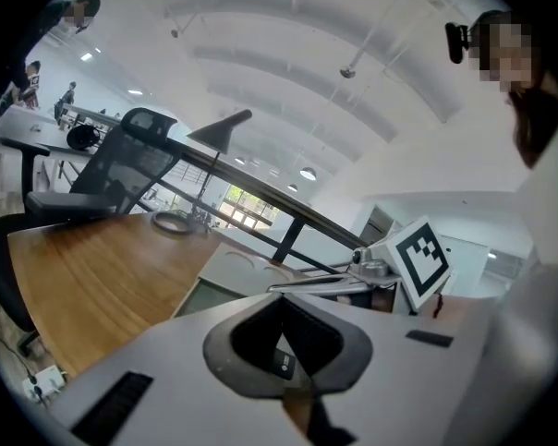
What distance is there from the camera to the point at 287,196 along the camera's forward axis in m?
0.647

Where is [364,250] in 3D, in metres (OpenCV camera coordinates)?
(0.104, 0.033, 0.153)

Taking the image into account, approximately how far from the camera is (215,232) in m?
0.542

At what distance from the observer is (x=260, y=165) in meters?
5.554

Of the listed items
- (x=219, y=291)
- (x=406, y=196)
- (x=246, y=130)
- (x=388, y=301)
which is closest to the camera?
(x=388, y=301)

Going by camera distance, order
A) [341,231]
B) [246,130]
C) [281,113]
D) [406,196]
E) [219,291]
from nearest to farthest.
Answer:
[219,291], [341,231], [406,196], [281,113], [246,130]

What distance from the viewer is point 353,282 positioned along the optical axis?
124mm

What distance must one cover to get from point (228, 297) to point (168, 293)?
4.43 inches

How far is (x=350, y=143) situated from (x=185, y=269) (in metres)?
4.219

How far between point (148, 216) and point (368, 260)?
1.811 feet

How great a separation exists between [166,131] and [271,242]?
735 millimetres

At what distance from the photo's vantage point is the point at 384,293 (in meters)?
0.100

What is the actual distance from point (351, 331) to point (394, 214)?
13.809 feet

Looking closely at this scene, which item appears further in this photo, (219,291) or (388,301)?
(219,291)

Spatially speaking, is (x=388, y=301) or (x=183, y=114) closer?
(x=388, y=301)

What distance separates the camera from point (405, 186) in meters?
1.807

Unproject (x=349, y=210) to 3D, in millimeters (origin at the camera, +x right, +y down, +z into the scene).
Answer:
(1812, -314, 3360)

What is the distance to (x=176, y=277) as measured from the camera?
22.2 centimetres

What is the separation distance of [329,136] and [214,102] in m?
3.736

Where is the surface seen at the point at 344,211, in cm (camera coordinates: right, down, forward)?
(176.2, -30.5, 357.8)

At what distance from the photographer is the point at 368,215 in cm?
313.4

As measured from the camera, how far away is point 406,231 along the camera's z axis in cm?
10.0

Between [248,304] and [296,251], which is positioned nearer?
[248,304]
